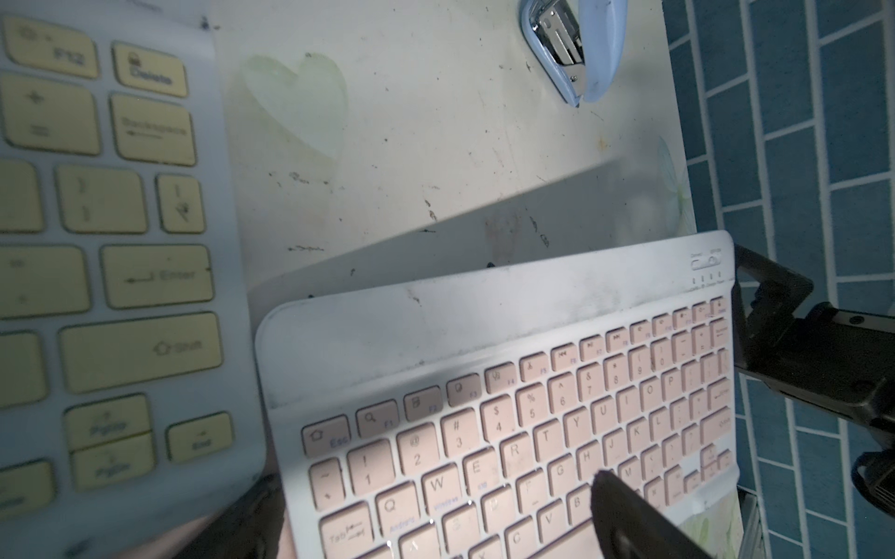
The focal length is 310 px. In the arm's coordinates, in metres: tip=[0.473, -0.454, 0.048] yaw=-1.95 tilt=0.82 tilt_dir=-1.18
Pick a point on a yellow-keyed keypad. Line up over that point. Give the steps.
Yellow-keyed keypad: pixel (120, 271)
Where the gripper would land: (422, 463)
Gap right in the image ≈ -0.074 m
Gap up in the image ≈ 0.054 m
Image right, in the arm's axes = (cos(yaw), sin(yaw)) = (cos(-1.95), sin(-1.95)) = (-0.370, -0.929)
Image up, in the arm's axes = (-sin(yaw), cos(yaw)) = (0.929, -0.370)
Move = gap right × image right + gap up × image up = -0.074 × (-0.370, -0.929) + 0.054 × (0.929, -0.370) = (0.078, 0.049) m
New position = tip + move = (0.473, -0.454) + (0.078, 0.049) = (0.551, -0.405) m
Distance to move = √(0.078² + 0.049²) = 0.092 m
Lined up before the move (within 0.02 m)? 0.092 ≥ 0.02, so no
